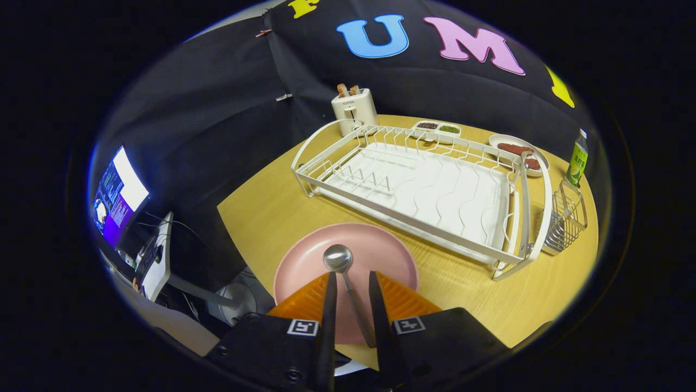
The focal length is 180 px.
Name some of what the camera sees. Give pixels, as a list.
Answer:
- spoon (344, 277)

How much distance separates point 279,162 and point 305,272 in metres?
0.47

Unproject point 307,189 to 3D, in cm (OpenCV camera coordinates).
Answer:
(-10.0, -3.4, 38.2)

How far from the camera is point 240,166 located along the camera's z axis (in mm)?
781

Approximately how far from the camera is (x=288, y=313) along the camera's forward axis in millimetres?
77

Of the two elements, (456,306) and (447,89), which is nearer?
(456,306)

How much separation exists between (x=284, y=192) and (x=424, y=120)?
1.943 ft

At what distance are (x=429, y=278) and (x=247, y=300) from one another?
1.30m

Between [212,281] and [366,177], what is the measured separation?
1.36 metres

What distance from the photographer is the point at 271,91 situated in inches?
27.46

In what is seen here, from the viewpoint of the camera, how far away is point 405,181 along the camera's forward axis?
329 millimetres

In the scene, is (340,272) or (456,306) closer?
(456,306)

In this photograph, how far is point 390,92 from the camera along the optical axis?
0.61 metres

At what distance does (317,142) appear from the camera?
597 millimetres

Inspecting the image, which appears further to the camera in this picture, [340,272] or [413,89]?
[413,89]

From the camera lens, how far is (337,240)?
0.844ft

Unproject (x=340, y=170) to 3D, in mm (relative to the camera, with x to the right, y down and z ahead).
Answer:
(-28, -85, 400)

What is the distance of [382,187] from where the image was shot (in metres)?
0.34
